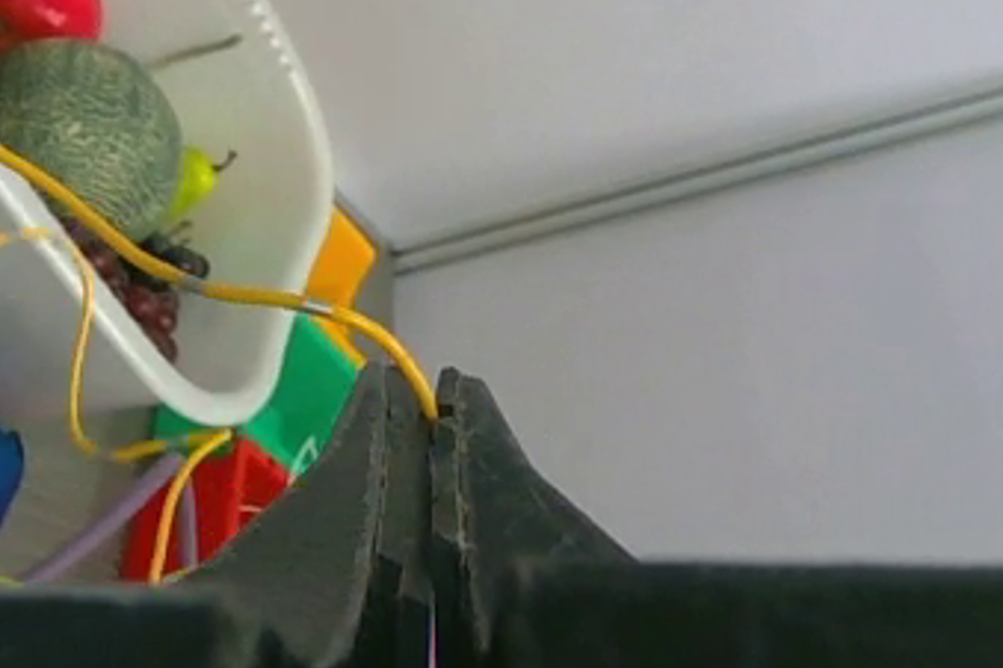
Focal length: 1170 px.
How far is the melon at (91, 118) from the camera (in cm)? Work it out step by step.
Actual size ≈ 10.6 cm
Edge pixels: (4, 53), (176, 182)
Size in pixels = √((176 - 4)² + (182 - 53)²) = 215 px
Depth = focal length · actual size / size in pixels = 1170 · 10.6 / 215 = 57.7 cm
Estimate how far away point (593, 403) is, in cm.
106.5
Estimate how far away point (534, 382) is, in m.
1.100
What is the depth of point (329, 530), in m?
0.092
